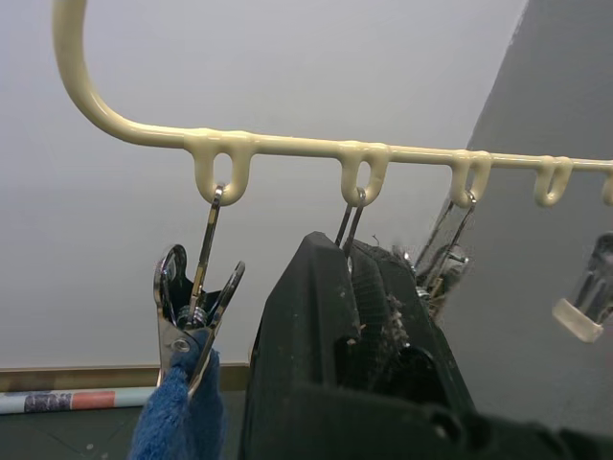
how far is pixel 433,386 from pixel 312,39 in real life
=> They're about 65 centimetres apart.
Pixel 229,61 — depth?
=> Around 60 centimetres.
what depth is pixel 433,386 at
=> The depth is 6 centimetres.
From where this photo was taken, how far away is pixel 311,283?
=> About 7 centimetres.
